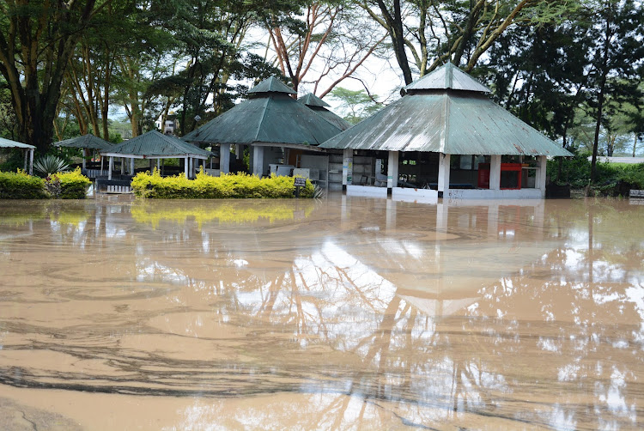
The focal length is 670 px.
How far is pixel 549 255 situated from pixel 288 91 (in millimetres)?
22283

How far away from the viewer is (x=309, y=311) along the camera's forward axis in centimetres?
744

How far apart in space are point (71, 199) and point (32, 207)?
2639 mm

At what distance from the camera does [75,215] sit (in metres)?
16.0

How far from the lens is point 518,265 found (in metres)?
10.5

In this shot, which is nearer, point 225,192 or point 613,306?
point 613,306

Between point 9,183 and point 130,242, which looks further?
point 9,183

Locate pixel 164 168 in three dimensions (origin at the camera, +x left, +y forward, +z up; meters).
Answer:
(7.02, 29.64, 2.09)

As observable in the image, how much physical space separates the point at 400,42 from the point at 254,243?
22233mm

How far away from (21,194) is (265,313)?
49.5 feet

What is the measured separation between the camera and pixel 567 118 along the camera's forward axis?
35500 mm

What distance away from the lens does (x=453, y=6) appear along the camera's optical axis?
3575 centimetres

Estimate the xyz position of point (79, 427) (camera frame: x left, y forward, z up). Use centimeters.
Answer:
(159, 436, -139)

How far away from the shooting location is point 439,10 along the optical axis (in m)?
35.1

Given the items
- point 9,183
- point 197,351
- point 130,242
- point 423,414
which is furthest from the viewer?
point 9,183

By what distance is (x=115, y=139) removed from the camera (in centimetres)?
5012

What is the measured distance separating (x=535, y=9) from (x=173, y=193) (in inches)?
717

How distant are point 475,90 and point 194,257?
830 inches

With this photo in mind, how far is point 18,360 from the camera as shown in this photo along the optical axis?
5.53 meters

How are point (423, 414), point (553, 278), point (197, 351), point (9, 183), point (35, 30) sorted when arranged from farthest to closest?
1. point (35, 30)
2. point (9, 183)
3. point (553, 278)
4. point (197, 351)
5. point (423, 414)

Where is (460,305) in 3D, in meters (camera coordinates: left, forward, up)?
(-1.63, 7.83, -1.06)

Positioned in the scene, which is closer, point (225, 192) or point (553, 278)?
point (553, 278)

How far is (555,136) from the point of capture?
121 ft
